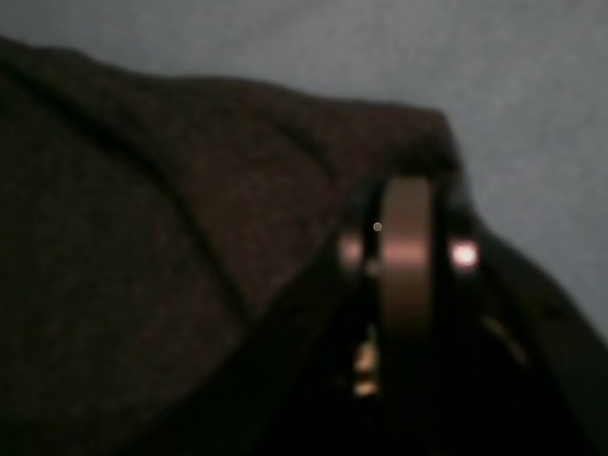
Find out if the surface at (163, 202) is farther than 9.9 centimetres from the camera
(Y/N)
Y
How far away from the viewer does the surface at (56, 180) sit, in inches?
9.5 inches
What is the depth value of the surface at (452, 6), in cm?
19.0 centimetres
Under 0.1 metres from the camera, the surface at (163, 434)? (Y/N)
Y
